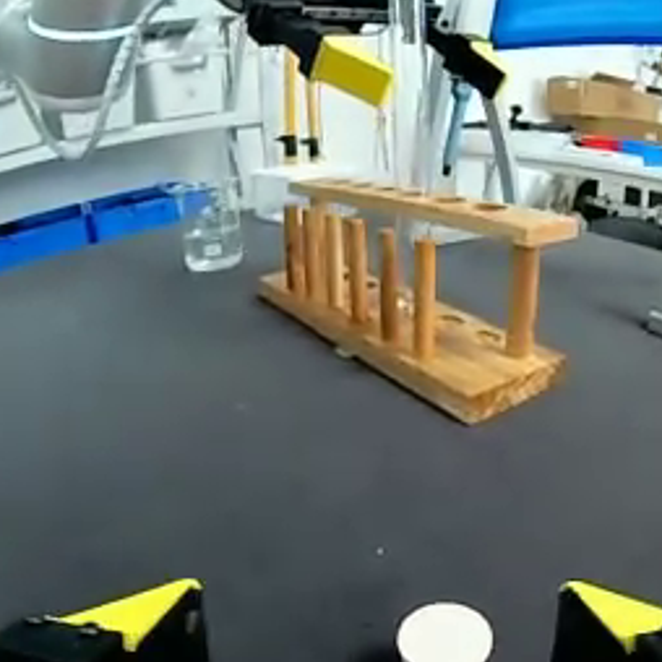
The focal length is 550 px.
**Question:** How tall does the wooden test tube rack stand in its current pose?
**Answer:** 81 millimeters.

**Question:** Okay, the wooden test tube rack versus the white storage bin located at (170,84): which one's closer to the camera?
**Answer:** The wooden test tube rack.

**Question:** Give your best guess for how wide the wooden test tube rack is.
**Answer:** 97 millimeters.

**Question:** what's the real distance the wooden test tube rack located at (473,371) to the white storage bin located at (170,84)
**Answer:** 1794 millimeters.

